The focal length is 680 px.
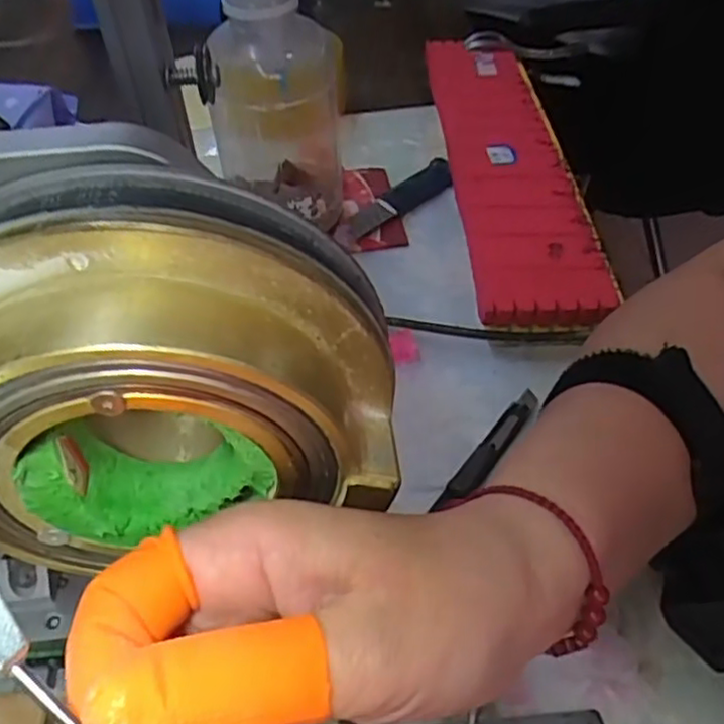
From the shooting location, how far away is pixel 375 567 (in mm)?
146

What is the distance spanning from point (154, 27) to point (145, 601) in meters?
0.249

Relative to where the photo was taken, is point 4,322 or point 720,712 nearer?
point 4,322

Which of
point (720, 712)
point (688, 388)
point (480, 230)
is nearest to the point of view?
point (688, 388)

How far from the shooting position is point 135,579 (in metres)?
0.146

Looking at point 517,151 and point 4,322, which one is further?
point 517,151

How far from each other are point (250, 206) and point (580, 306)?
0.847ft

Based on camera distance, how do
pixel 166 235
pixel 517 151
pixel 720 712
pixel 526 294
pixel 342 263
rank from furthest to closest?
pixel 517 151, pixel 526 294, pixel 720 712, pixel 342 263, pixel 166 235

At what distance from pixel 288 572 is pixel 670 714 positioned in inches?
7.70

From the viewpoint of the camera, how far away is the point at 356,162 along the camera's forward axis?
502mm

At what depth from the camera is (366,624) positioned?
0.136 m

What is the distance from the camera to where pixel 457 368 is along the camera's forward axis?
1.242 ft

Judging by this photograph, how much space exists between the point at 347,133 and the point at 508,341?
0.240 meters

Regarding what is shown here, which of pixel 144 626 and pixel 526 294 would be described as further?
pixel 526 294

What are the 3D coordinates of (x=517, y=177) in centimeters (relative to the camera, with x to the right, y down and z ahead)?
(10.2, -12.0, 44.5)

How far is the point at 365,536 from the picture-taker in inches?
5.96

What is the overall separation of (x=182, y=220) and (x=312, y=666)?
0.296ft

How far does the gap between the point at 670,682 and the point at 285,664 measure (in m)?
0.204

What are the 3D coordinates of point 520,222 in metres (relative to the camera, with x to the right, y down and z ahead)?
(0.096, -0.084, 0.412)

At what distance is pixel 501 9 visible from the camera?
74.0cm

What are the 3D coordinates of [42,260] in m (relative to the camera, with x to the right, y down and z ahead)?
(-0.063, -0.020, 0.135)

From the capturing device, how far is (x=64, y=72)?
0.675m

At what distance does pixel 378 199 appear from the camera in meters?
0.463
